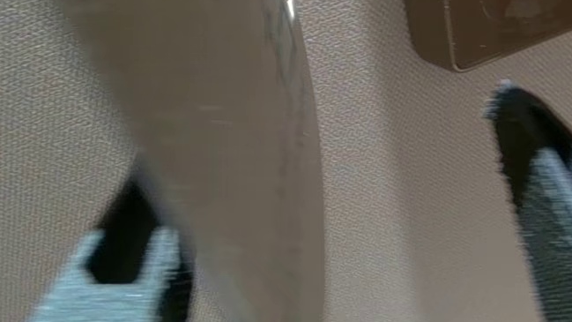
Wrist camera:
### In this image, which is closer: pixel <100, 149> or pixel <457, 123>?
pixel <100, 149>

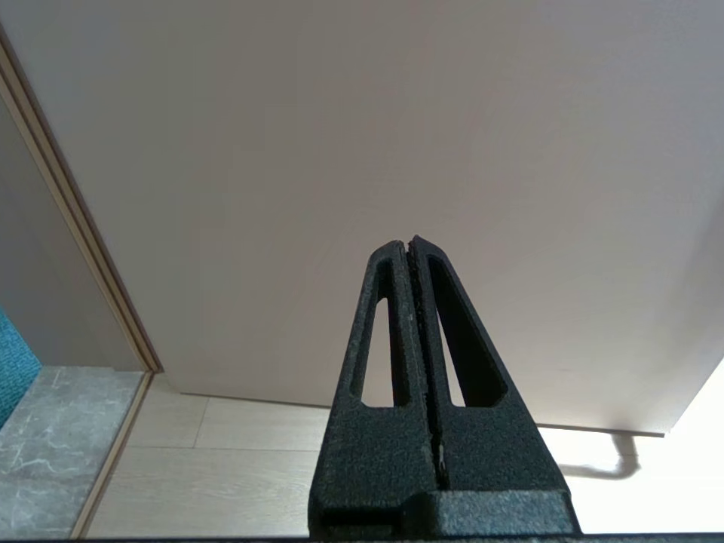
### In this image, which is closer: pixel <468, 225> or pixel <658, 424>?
pixel <468, 225>

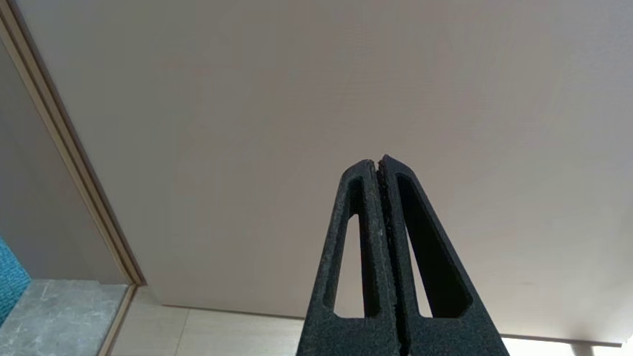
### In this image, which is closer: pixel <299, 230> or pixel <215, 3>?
pixel <215, 3>

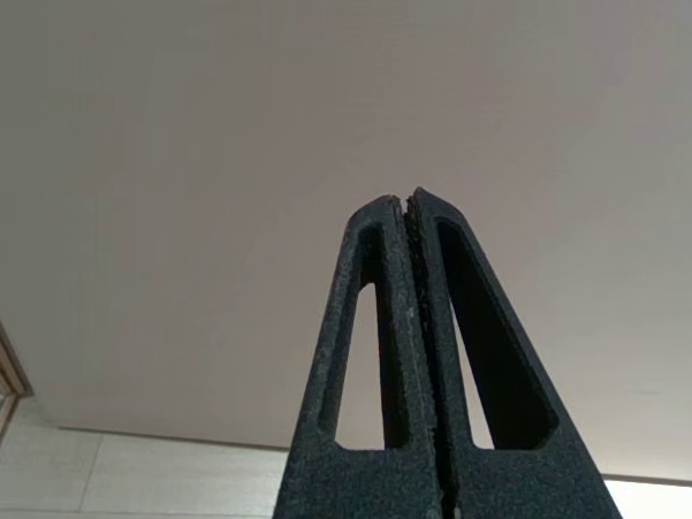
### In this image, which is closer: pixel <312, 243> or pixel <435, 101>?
pixel <435, 101>

